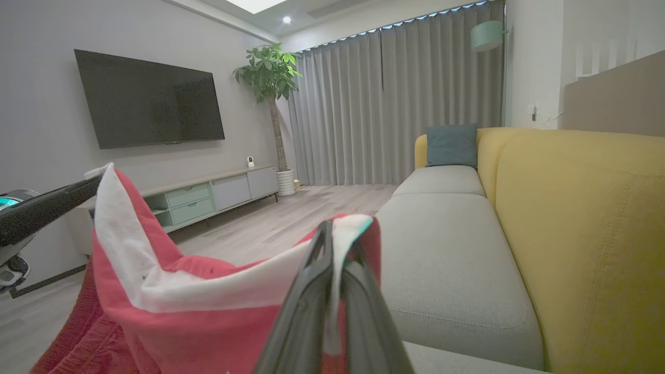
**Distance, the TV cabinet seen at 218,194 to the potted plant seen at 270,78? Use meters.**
1.710 m

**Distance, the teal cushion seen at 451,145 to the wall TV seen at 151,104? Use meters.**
2.798 m

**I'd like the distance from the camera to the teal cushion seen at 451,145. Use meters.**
2.485 m

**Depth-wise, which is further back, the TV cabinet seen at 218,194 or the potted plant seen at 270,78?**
the potted plant

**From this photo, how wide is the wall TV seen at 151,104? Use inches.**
28.8 in

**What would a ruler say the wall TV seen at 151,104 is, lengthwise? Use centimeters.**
118.8 cm

